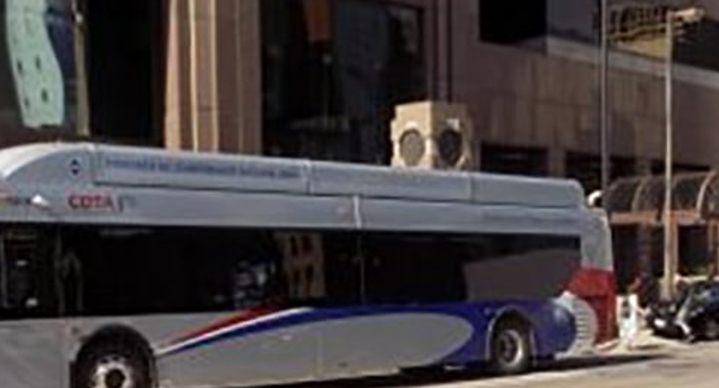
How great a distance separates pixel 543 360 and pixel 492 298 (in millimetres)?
2432

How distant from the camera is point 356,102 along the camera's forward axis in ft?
115

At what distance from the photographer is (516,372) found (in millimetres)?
21518

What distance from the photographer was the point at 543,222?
2218cm

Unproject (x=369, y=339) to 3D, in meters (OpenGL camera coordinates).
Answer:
(0.16, -2.16, -19.35)

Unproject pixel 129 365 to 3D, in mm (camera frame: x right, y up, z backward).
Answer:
(-2830, -2147, -16744)

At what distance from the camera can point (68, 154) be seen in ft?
54.7

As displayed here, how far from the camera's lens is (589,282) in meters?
23.2

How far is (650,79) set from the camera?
47030 mm

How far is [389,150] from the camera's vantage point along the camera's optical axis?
118 ft

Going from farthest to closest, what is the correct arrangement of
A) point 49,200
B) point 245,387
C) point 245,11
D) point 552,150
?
point 552,150
point 245,11
point 245,387
point 49,200

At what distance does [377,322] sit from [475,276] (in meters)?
2.30

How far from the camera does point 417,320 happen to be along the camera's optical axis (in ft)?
65.8

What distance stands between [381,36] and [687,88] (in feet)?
59.4

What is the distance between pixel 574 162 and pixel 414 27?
11293 millimetres

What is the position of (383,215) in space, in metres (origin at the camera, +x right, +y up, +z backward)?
(0.37, -0.33, -19.83)

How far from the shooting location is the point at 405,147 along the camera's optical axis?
104 feet

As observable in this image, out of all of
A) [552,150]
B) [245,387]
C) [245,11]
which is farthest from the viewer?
[552,150]

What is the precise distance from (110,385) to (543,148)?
90.9 feet

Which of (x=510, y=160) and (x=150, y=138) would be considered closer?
(x=150, y=138)

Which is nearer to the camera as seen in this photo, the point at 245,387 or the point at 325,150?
the point at 245,387

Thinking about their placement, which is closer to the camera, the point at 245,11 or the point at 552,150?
the point at 245,11

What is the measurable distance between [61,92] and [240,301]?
13.1 metres
